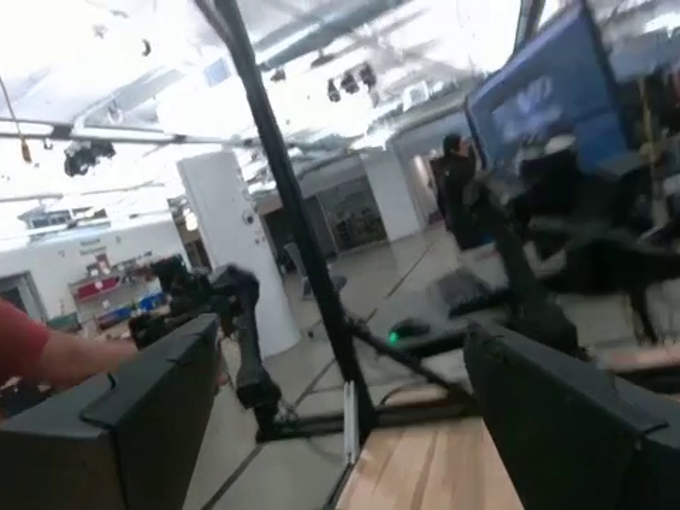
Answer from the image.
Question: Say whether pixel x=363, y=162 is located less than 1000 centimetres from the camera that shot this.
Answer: yes

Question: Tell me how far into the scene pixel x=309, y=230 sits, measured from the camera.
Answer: approx. 89 centimetres

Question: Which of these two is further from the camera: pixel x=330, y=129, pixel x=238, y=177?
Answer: pixel x=330, y=129

